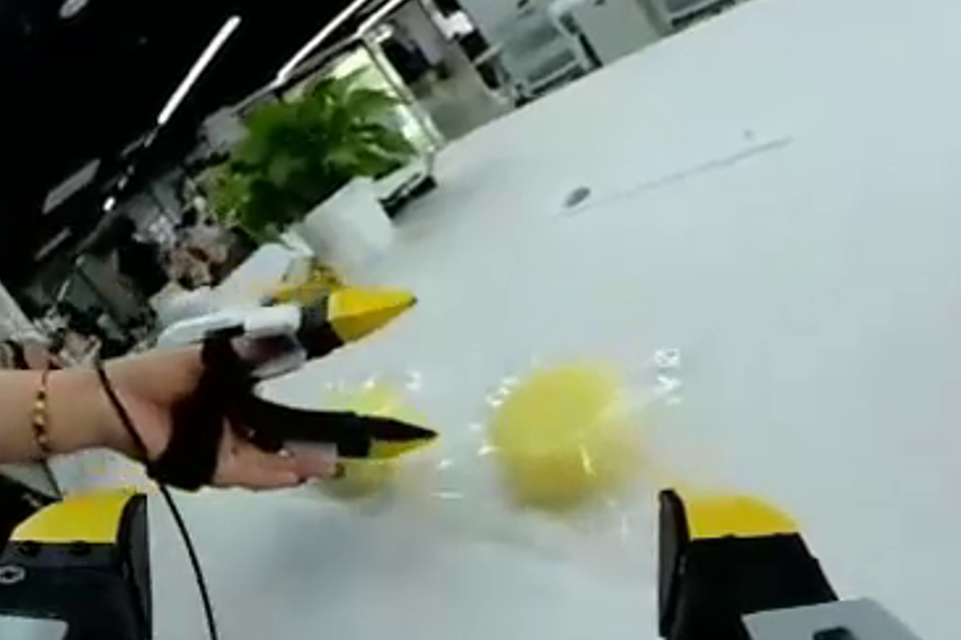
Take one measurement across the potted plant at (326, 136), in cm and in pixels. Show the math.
Actual span ≈ 26.5 cm
Opposite edges: (293, 228), (347, 80)
Apparent span = √((347 - 293)² + (228 - 80)²) = 158 px
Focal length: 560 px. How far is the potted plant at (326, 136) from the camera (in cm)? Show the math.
Distance = focal length × actual span / apparent span = 560 × 26.5 / 158 = 93.9 cm
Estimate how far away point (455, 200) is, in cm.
92.0
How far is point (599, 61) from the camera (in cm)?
307.0
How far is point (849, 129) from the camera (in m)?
0.34
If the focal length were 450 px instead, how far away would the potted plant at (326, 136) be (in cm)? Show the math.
Distance = focal length × actual span / apparent span = 450 × 26.5 / 158 = 75.5 cm
